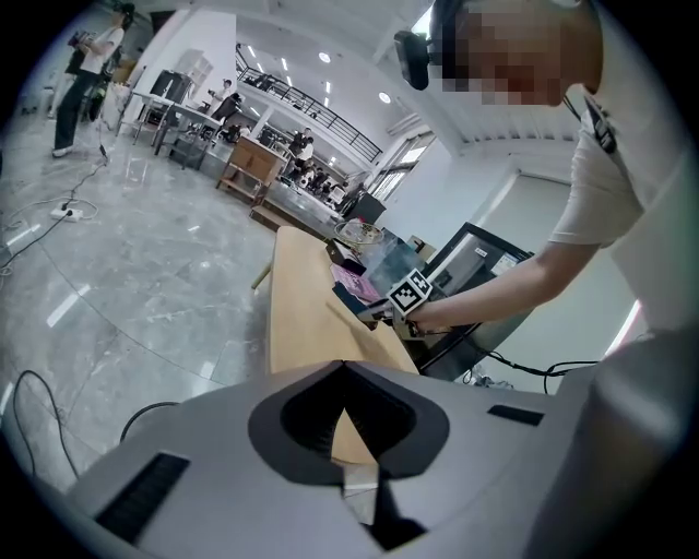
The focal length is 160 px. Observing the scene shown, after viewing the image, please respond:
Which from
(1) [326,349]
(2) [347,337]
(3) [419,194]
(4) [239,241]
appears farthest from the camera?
(3) [419,194]

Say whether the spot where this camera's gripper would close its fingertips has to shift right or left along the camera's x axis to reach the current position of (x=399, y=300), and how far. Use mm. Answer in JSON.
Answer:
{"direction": "right", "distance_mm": 108}

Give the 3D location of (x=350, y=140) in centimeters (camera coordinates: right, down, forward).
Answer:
(10.8, -608.8, 585.9)

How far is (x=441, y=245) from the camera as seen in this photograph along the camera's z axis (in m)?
1.804

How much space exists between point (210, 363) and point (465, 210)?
2595 mm

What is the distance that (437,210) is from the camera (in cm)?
210.7

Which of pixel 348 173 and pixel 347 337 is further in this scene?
pixel 348 173

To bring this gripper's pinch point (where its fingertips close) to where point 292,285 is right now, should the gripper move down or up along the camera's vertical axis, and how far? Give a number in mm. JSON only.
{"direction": "up", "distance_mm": 39}

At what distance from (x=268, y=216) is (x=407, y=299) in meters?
1.952

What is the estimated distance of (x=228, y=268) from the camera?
3.039 feet

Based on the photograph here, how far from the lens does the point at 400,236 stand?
2.606 meters

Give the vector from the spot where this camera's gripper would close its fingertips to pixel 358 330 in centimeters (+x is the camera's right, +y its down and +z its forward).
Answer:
(2.7, 10.0, 38.4)

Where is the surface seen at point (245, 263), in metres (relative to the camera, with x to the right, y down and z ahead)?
(-0.732, -0.121, 1.067)

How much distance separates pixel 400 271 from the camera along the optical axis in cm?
177.1

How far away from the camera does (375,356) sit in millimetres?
439

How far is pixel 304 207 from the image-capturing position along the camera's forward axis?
2514 mm

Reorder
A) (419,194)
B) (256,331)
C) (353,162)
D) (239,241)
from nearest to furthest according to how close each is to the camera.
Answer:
(256,331)
(239,241)
(419,194)
(353,162)

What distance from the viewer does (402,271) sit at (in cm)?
177.5

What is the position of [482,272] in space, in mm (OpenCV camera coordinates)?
(565, -34, 579)

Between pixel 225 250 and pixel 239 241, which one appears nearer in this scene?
pixel 225 250

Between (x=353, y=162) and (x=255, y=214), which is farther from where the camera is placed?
(x=353, y=162)

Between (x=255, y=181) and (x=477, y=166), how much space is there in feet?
10.490

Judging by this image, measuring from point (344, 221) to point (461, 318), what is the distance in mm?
2918

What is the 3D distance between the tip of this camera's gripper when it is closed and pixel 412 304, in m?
0.274

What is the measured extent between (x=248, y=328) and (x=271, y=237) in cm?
121.7

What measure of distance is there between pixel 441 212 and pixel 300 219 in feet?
6.469

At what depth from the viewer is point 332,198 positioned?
6.046m
